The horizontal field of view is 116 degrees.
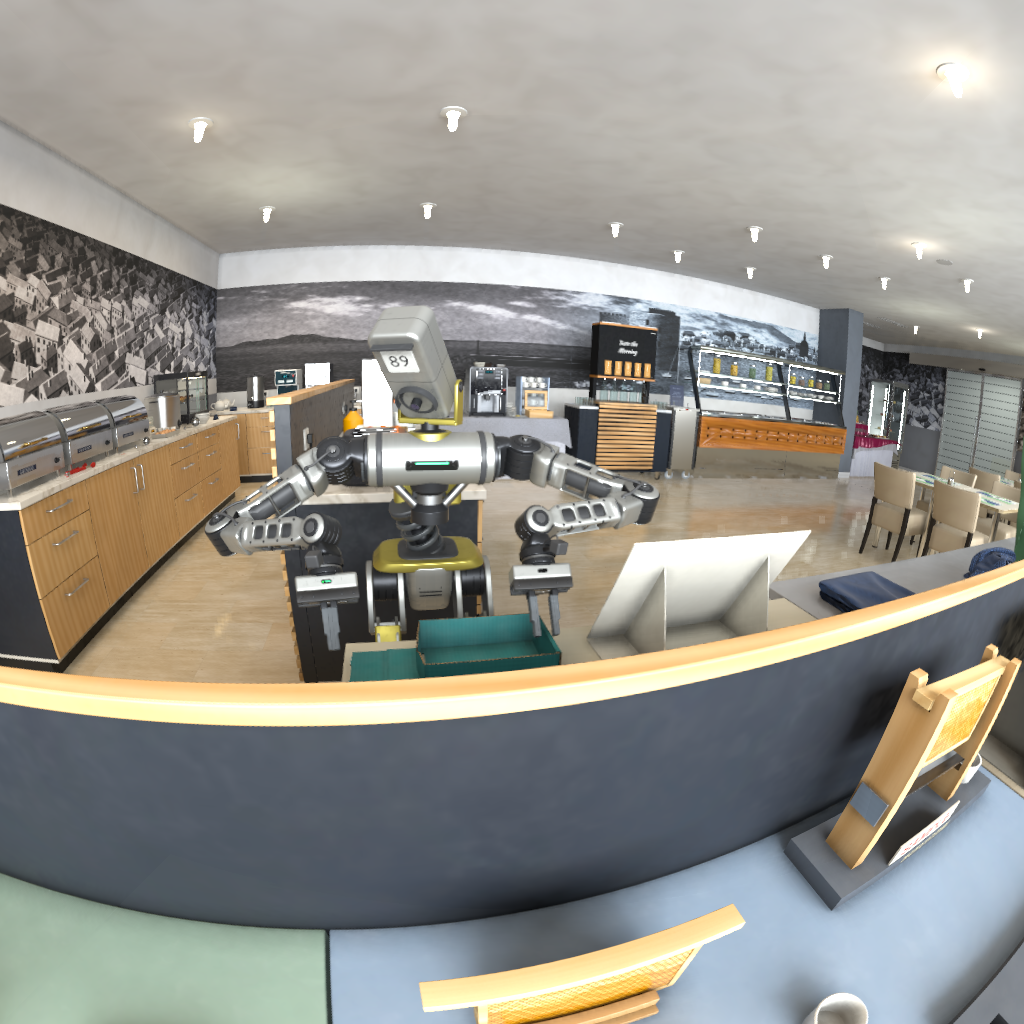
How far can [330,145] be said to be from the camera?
2.740m

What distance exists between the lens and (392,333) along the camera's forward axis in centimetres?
91.5

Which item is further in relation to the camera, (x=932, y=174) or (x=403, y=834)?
(x=932, y=174)

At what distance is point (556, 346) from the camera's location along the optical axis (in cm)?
670.8

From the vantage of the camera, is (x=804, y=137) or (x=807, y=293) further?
(x=807, y=293)

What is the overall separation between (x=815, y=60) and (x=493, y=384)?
4.896m

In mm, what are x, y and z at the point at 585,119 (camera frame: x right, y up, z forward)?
(454, 2424, 2447)

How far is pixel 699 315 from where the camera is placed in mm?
7051

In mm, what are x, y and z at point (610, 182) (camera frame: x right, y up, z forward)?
(812, 2715, 3505)

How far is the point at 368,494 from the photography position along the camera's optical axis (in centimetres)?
172.2

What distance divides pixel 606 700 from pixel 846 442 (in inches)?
368.48

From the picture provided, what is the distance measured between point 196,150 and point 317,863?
13.158 feet

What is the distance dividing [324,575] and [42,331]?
10.620ft

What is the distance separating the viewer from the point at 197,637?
2.281 m

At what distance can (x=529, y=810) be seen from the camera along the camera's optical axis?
14.81 inches

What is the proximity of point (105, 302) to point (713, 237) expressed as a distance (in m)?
5.863

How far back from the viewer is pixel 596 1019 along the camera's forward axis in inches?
11.03

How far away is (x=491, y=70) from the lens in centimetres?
192.4

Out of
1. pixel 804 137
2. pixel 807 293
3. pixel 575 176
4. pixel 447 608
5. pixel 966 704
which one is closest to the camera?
pixel 966 704

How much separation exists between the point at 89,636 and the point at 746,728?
3061 mm

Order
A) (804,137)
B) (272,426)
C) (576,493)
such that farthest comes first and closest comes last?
(272,426), (804,137), (576,493)

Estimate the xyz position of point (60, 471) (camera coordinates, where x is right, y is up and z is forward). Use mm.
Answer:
(-2527, 227, 2029)
